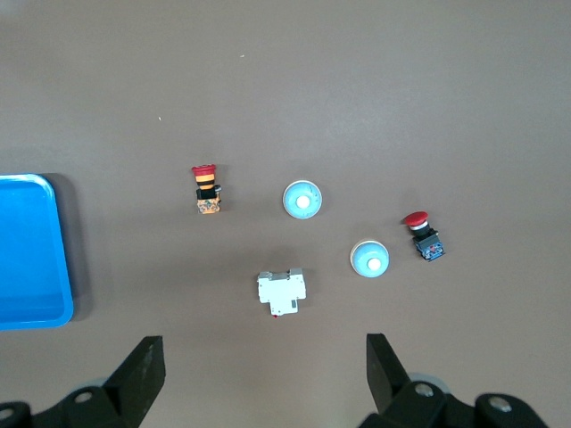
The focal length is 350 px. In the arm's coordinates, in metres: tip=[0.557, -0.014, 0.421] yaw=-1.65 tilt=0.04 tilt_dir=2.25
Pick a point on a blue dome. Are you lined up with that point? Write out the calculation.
Blue dome: pixel (302, 195)
Going straight down, the gripper lands at: (286, 214)
Gap right in the image ≈ 0.026 m
Gap up in the image ≈ 0.034 m
Image right, in the arm's axes = (cos(yaw), sin(yaw)) = (cos(-1.65), sin(-1.65)) = (-0.079, -0.997)
Image up, in the arm's axes = (-sin(yaw), cos(yaw)) = (0.997, -0.079)
Move = gap right · image right + gap up · image up = 0.026 · (-0.079, -0.997) + 0.034 · (0.997, -0.079) = (0.032, -0.029) m
New position = tip + move = (0.557, -0.014) + (0.032, -0.029) = (0.589, -0.043) m
Distance to move = √(0.032² + (-0.029)²) = 0.043 m
Lined up (within 0.02 m)? 0.043 ≥ 0.02, so no
